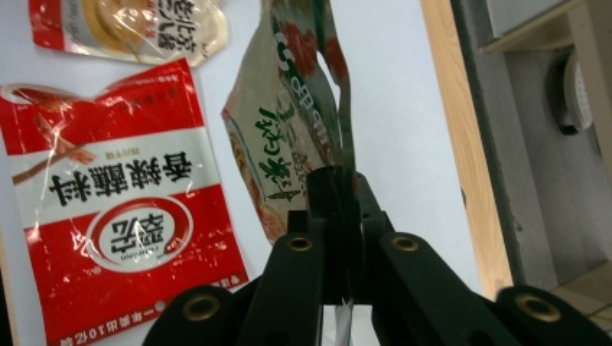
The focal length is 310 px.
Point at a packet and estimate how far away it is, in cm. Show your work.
Location: (129, 234)
Opposite edges: (100, 96), (149, 318)
Apparent size = √((149 - 100)² + (318 - 96)²) = 227 px
Real size ≈ 19.3 cm
Distance = focal length · real size / apparent size = 310 · 19.3 / 227 = 26.4 cm
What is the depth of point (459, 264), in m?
0.422
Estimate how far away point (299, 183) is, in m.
0.145
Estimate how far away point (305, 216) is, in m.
0.092
